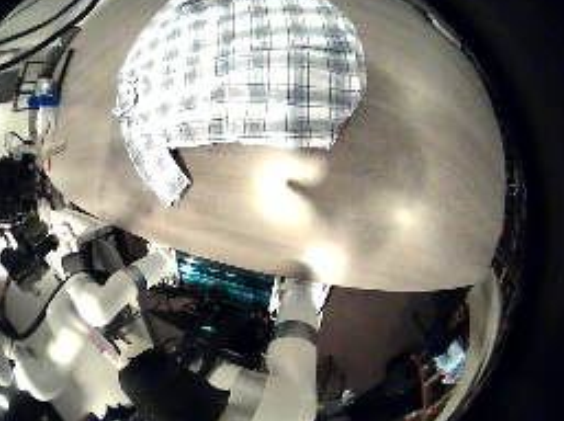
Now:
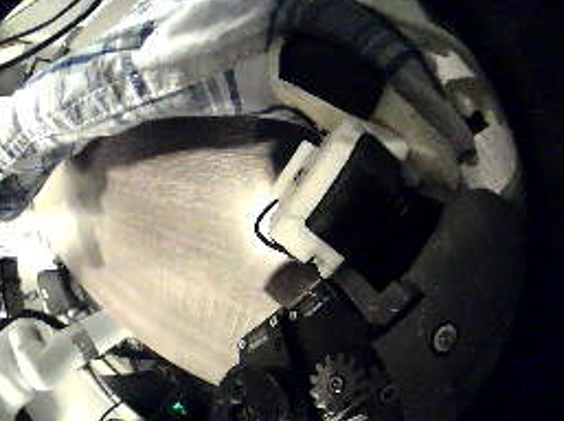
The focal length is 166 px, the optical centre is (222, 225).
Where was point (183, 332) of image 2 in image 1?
[224, 226]
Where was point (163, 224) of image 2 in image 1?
[214, 165]
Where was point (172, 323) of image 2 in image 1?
[217, 223]
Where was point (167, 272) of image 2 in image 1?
[216, 190]
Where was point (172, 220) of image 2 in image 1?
[219, 162]
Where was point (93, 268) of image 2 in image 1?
[152, 210]
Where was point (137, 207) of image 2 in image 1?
[196, 159]
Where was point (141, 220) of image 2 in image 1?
[200, 166]
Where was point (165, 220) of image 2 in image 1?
[215, 163]
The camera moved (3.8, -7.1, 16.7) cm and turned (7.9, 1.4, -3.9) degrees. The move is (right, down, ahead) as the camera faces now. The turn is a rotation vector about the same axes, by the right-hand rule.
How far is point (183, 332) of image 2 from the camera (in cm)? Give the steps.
Same point in image 1: (224, 226)
Lens distortion: too large to triangulate
Depth by eye ≈ 16.2 cm
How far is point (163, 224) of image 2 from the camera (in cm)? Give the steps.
Same point in image 1: (214, 165)
Lens distortion: small
With the camera's turn undone = (214, 165) rotated by (-7.9, -1.4, 3.9) degrees = (214, 189)
Shift in x = 214 − 163 = 51 px
Pixels from centre = 214 − 222 = -8 px
Depth = (focal length × move right − pixels from centre × move ahead) / shift = (166 × 3.8 − (-8) × 16.7) / 51 = (630.8 − (-133.6)) / 51 = 764.4 / 51 = 15.0 cm
